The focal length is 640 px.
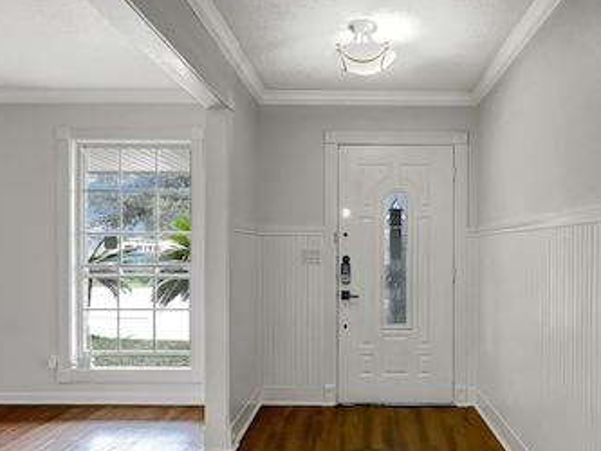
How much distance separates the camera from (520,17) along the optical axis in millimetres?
3528

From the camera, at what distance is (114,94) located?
5.56 m

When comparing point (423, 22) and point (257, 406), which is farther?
point (257, 406)

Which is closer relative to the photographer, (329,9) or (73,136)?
(329,9)

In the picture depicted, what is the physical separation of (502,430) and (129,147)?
3808mm

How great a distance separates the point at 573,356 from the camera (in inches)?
105

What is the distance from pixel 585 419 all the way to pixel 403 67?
283 cm

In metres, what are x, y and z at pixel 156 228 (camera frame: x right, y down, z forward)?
(-1.21, 0.04, 5.61)

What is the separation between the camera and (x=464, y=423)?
452 centimetres

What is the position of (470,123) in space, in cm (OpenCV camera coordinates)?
(140, -83, 523)

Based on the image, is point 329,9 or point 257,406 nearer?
point 329,9

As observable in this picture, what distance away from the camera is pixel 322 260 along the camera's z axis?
525 centimetres

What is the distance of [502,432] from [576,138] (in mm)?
2176

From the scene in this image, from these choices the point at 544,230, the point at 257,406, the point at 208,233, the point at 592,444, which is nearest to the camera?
the point at 592,444

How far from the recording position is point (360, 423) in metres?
4.59

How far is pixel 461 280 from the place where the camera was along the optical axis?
16.8ft

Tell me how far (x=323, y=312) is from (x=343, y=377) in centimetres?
57

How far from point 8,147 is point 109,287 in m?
1.40

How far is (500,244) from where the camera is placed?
165 inches

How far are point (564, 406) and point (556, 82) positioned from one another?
1551 millimetres

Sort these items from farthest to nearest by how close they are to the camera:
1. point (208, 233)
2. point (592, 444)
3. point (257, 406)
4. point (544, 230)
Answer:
point (257, 406), point (208, 233), point (544, 230), point (592, 444)

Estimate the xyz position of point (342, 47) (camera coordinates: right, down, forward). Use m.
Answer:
(0.25, -1.01, 3.79)

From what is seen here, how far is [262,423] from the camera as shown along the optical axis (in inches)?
183
